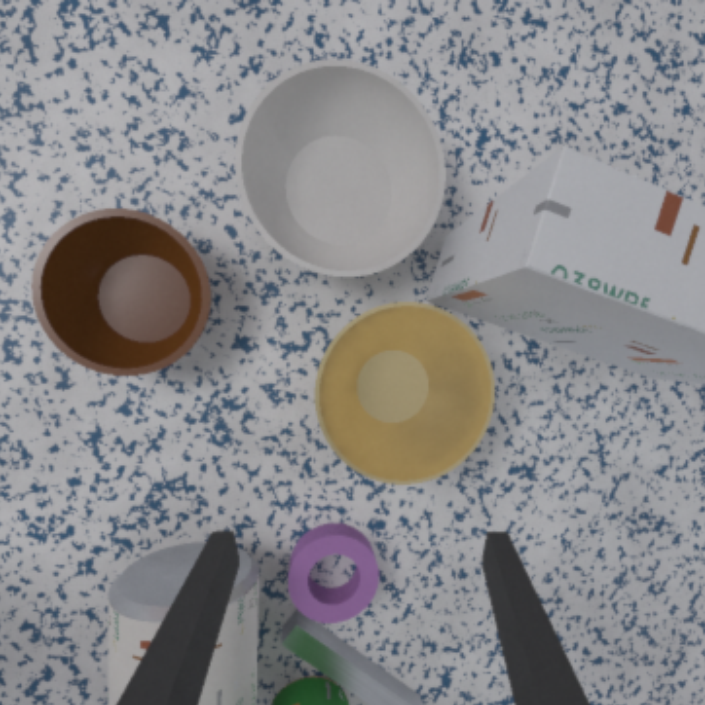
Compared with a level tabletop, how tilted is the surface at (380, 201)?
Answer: 2 deg
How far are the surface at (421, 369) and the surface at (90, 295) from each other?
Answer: 8 inches
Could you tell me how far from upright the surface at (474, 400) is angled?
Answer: 24 deg
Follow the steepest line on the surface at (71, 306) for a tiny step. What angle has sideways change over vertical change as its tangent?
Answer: 27 deg
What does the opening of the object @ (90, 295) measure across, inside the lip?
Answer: 3 inches
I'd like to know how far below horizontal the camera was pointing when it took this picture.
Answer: 84 deg
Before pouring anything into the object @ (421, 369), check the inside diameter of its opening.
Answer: 4 inches
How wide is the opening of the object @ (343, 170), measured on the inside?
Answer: 4 inches
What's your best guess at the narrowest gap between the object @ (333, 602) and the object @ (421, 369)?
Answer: 2 inches
